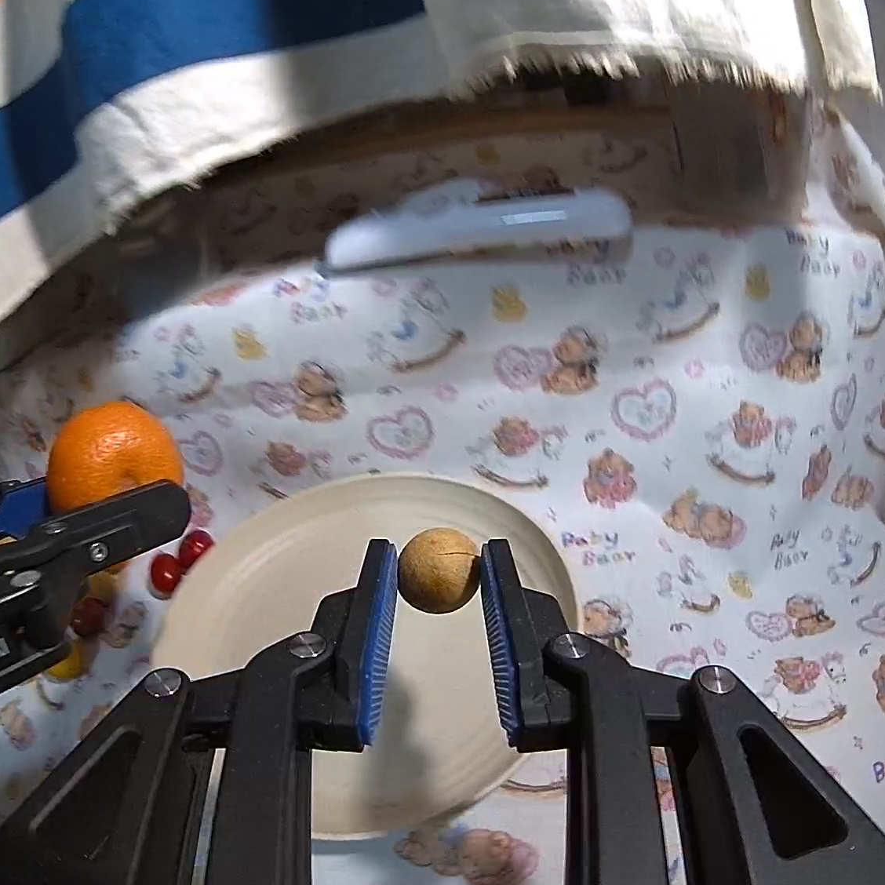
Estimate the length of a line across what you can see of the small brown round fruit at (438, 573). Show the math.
Actual size ≈ 2.3 cm
Edge pixels: (437, 613), (440, 527)
Apparent size = √((440 - 437)² + (613 - 527)²) = 86 px
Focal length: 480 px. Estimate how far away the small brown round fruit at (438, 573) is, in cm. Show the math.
Distance = focal length · actual size / apparent size = 480 · 2.3 / 86 = 12.8 cm
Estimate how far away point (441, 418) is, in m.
0.249
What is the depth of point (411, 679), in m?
0.181
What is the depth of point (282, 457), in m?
0.268
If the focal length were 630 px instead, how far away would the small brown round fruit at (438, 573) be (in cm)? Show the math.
Distance = focal length · actual size / apparent size = 630 · 2.3 / 86 = 16.8 cm
